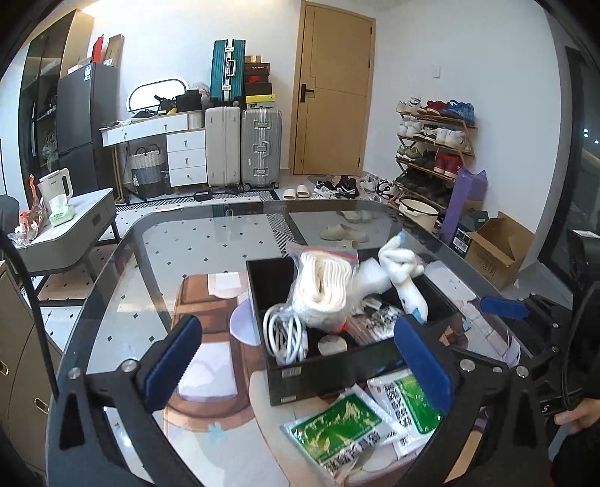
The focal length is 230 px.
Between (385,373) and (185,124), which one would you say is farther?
(185,124)

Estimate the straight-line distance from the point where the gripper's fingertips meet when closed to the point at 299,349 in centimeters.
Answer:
3.1

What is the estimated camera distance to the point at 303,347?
0.464 feet

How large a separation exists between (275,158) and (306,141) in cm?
67.4

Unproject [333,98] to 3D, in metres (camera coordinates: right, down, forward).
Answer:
(0.379, -1.668, 2.133)

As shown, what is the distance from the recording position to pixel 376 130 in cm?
229.2

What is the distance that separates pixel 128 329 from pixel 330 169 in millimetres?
2680

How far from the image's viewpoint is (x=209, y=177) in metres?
1.824

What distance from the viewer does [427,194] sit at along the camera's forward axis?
1503 mm

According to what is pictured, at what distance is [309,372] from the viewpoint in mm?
139

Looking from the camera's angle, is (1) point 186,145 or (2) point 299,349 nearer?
(2) point 299,349

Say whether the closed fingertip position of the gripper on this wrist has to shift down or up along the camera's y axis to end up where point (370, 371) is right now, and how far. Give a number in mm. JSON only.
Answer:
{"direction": "down", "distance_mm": 70}

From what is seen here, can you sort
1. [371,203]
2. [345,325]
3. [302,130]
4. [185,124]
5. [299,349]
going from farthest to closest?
[302,130]
[185,124]
[371,203]
[345,325]
[299,349]

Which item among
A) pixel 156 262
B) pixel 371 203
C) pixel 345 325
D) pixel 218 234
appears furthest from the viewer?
pixel 371 203

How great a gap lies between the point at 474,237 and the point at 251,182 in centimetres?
176.7

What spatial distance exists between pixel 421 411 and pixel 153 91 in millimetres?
2612

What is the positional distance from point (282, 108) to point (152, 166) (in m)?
1.413

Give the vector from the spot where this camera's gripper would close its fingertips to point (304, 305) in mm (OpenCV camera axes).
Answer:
(4, 5, 26)

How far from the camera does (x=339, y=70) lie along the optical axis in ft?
6.412

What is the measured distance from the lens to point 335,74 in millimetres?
1973

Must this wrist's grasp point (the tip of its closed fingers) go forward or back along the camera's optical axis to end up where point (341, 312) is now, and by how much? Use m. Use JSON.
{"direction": "forward", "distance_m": 0.035}

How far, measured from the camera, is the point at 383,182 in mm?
2071

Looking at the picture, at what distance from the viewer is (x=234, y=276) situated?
1.016 ft

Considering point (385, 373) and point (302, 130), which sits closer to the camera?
point (385, 373)

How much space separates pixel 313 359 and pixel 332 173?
2.720 m

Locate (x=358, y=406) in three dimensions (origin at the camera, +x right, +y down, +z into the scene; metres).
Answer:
(0.050, 0.133, 0.158)

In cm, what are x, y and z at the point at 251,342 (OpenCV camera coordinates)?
(-5.0, 9.6, 22.0)
